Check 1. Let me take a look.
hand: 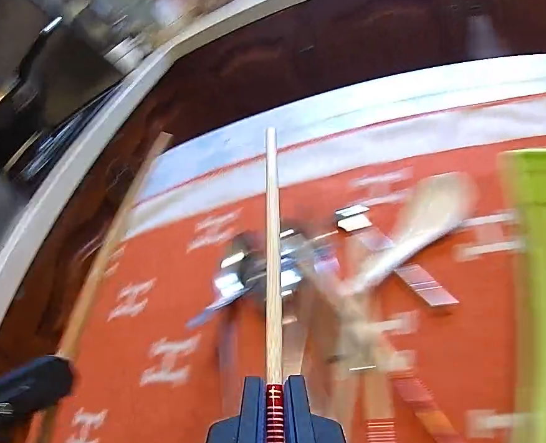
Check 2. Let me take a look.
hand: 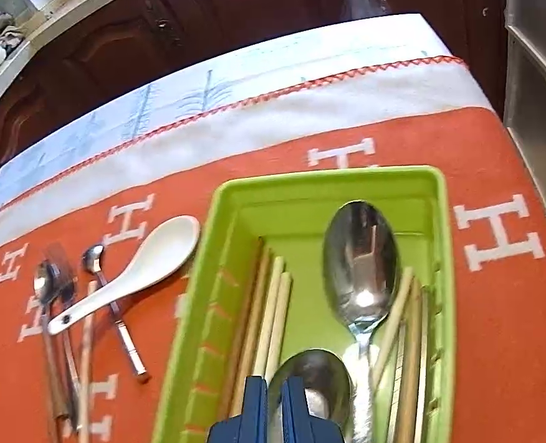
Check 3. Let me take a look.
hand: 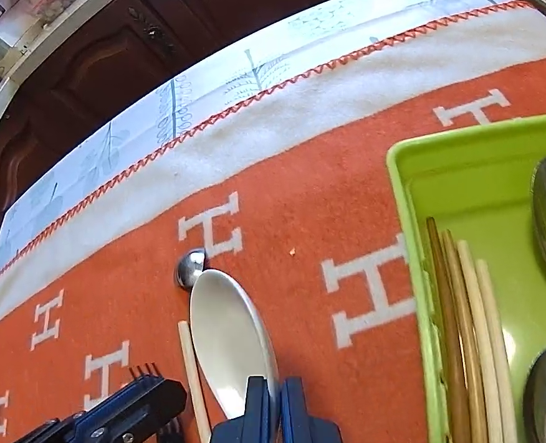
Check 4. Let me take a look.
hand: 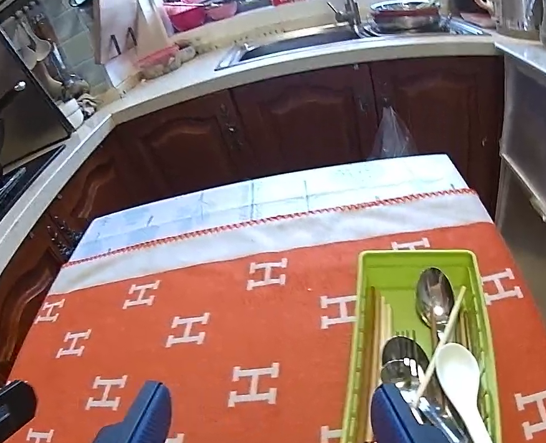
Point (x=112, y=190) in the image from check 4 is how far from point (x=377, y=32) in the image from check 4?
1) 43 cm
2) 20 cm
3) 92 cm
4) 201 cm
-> 3
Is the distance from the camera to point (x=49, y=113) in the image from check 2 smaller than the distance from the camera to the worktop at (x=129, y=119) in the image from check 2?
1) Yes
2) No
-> 2
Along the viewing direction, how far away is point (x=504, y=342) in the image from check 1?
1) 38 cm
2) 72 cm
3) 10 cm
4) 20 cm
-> 4
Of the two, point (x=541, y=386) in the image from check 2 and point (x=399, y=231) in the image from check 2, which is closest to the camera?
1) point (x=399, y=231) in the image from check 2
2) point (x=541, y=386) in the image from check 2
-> 2
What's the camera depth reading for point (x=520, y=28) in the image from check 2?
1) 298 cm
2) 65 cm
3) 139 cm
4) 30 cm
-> 2
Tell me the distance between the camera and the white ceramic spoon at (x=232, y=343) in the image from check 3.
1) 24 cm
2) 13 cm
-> 2
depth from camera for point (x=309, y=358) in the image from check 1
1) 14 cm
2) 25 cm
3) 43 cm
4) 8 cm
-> 2
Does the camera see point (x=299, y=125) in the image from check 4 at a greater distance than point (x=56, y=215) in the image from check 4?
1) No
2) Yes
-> 2
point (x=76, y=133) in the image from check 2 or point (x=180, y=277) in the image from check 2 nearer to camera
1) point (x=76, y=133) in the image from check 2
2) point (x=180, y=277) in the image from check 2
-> 2
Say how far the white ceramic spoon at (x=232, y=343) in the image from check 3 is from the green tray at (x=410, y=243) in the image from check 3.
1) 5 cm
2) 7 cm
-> 2
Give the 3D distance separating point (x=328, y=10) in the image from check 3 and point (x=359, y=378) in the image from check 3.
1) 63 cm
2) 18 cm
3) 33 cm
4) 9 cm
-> 3
